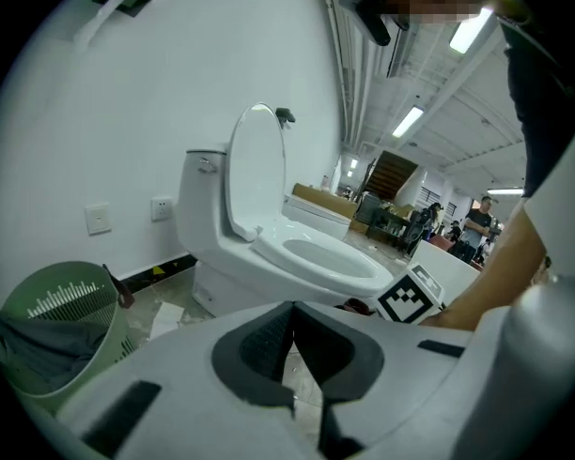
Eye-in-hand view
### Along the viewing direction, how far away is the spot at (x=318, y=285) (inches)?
11.3 in

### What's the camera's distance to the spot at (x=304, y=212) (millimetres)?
1196 mm

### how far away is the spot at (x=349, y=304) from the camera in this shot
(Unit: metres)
0.231 m

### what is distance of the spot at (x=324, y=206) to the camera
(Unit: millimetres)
1728 mm

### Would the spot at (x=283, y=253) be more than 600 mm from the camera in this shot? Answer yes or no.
No

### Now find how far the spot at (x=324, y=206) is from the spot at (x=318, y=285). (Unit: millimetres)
1552 mm

